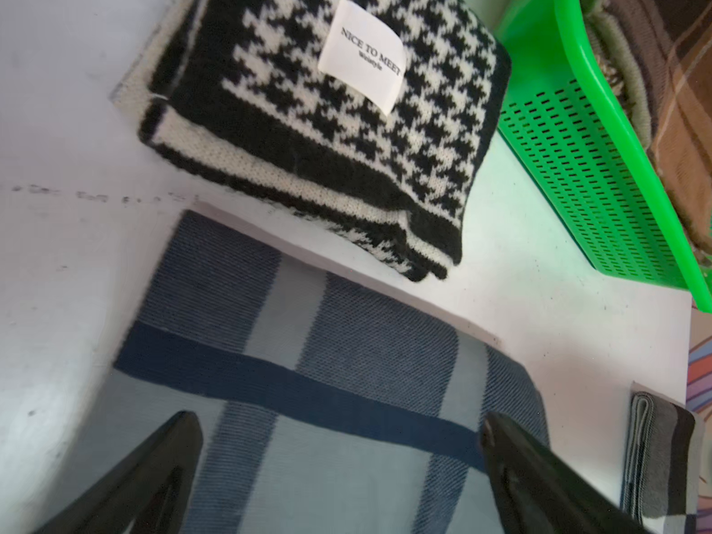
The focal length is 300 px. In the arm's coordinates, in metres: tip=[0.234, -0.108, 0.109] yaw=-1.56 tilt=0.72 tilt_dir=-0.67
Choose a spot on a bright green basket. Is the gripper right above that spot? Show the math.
Bright green basket: pixel (568, 132)
Going straight down, the gripper lands at: (266, 366)
Gap right in the image ≈ 0.231 m
Gap up in the image ≈ 0.156 m
Image right, in the arm's axes = (cos(yaw), sin(yaw)) = (cos(-1.56), sin(-1.56)) = (0.011, -1.000)
Image up, in the arm's axes = (-sin(yaw), cos(yaw)) = (1.000, 0.011)
Move = gap right × image right + gap up × image up = 0.231 × (0.011, -1.000) + 0.156 × (1.000, 0.011) = (0.159, -0.229) m
New position = tip + move = (0.234, -0.108) + (0.159, -0.229) = (0.393, -0.337) m
Length of the move = √(0.159² + (-0.229)²) = 0.279 m
Lined up (within 0.02 m)? 0.279 ≥ 0.02, so no
